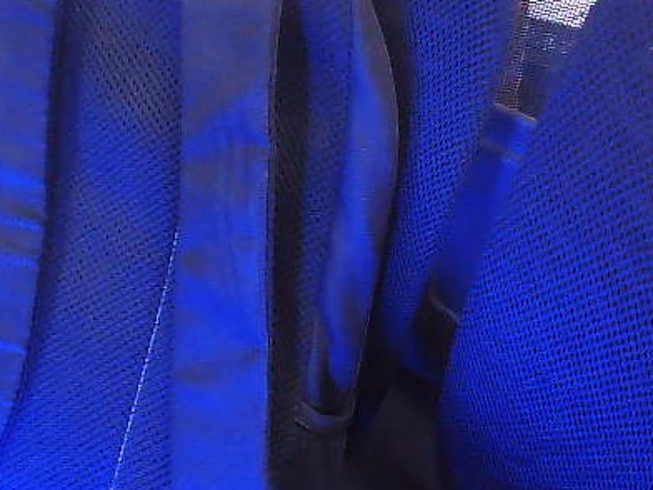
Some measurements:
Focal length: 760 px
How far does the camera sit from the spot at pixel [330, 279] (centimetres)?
38.7 centimetres
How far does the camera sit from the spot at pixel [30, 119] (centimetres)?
40.4 centimetres
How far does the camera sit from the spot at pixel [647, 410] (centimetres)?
33.0 centimetres
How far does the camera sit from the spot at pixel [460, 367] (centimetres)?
43.2 centimetres
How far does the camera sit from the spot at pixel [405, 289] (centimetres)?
41.8 centimetres
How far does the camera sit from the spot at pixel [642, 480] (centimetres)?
34.6 centimetres
